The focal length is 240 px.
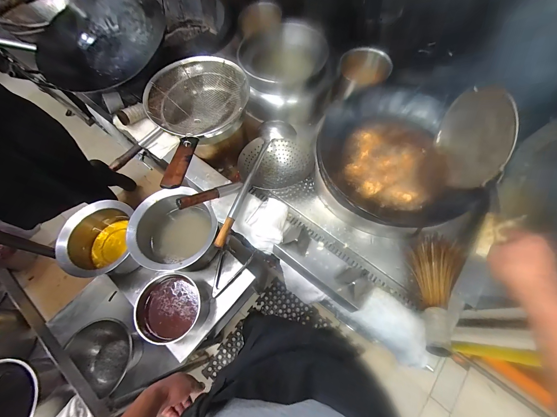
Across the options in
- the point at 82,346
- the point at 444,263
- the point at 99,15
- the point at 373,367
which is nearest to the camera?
the point at 444,263

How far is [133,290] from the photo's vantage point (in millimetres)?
873

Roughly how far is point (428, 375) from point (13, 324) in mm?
1582

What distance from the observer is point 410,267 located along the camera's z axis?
2.241 feet

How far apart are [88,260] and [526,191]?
1.424 m

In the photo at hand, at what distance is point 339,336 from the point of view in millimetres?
1310

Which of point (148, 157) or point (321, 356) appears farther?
point (321, 356)

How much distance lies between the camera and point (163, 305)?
0.765 m

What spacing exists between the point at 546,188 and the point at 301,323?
3.725ft

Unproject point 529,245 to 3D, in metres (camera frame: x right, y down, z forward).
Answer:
(0.362, 0.053, 0.346)

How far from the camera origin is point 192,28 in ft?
3.392

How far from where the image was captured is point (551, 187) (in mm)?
597

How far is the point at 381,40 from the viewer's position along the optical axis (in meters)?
0.790

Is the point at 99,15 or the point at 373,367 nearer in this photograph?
the point at 99,15

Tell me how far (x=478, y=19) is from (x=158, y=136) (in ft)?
3.194

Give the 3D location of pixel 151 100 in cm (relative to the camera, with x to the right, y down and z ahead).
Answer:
(-32.9, -28.0, 61.7)

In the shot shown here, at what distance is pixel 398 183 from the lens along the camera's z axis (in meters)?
0.668

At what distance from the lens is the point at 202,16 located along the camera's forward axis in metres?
1.000

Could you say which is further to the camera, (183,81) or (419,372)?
(419,372)

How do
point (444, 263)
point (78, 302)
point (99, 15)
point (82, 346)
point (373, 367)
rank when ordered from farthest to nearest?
1. point (373, 367)
2. point (78, 302)
3. point (82, 346)
4. point (99, 15)
5. point (444, 263)

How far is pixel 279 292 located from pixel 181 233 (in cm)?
71.3

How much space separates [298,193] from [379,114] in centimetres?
34.8

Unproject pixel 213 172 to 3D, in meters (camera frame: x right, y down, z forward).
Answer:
(-0.202, -0.114, 0.746)
